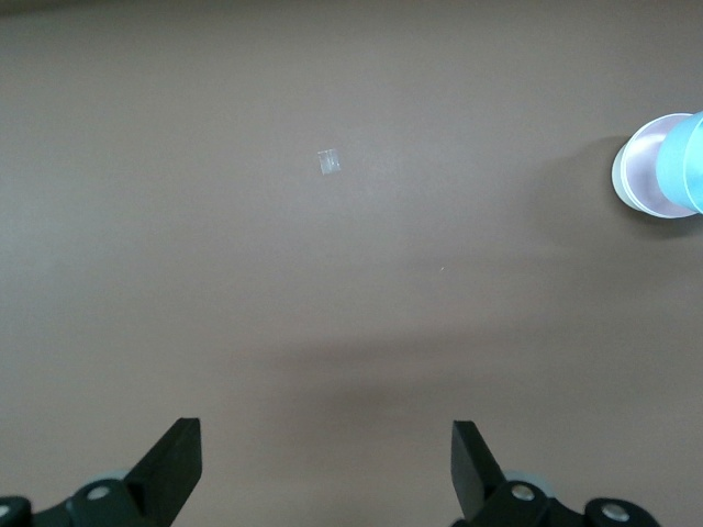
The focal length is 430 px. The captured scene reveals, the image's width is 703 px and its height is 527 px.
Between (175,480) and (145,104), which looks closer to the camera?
(175,480)

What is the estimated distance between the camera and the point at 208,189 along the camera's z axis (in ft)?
1.86

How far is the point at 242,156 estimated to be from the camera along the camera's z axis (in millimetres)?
561

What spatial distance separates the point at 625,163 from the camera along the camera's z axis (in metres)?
0.50

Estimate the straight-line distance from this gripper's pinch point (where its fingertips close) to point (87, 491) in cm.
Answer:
8.3

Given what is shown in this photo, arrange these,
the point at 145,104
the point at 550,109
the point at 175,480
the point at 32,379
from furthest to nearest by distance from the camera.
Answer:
the point at 32,379, the point at 145,104, the point at 550,109, the point at 175,480

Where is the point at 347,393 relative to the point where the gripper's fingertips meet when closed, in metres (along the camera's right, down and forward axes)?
(0.000, 0.108, 0.414)

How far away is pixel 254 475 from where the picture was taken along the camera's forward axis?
1.961 feet

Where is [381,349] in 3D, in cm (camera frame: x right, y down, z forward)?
(3.6, 10.9, 57.0)

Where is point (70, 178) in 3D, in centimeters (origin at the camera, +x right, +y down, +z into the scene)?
(-39.0, -12.4, 58.0)

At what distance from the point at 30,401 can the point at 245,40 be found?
0.59 meters

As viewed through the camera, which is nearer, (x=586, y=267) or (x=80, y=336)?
(x=586, y=267)

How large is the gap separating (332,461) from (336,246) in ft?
0.98

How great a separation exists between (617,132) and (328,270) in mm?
404

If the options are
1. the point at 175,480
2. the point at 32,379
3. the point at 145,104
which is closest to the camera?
the point at 175,480

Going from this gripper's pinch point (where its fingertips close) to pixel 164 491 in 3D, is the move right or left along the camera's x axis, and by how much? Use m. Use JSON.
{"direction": "left", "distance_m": 0.045}

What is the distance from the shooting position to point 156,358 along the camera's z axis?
23.36 inches

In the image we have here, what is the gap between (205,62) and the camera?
1.818 ft

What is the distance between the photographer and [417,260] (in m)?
0.56

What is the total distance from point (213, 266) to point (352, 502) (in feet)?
1.25

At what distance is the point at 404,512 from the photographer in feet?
1.92

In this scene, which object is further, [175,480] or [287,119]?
[287,119]

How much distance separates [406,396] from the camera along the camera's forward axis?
573 mm

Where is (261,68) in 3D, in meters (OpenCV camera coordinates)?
(-0.121, -0.259, 0.550)

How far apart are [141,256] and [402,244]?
357 mm

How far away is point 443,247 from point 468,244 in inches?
1.29

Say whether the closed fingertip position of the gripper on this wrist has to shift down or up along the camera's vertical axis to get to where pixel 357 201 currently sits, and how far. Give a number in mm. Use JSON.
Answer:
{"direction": "up", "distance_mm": 149}
